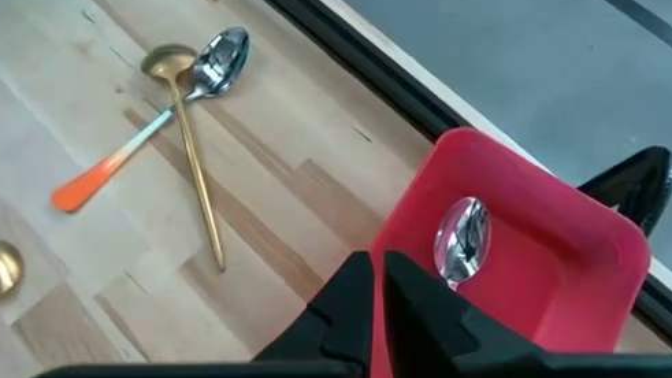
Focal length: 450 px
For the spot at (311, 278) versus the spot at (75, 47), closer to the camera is the spot at (311, 278).
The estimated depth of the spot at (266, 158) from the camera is 310 millimetres.
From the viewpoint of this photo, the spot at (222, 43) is 316 millimetres away.
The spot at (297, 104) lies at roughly 326 millimetres from the camera.
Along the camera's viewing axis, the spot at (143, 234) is 287 millimetres out.
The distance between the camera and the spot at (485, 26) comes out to 1380 millimetres.
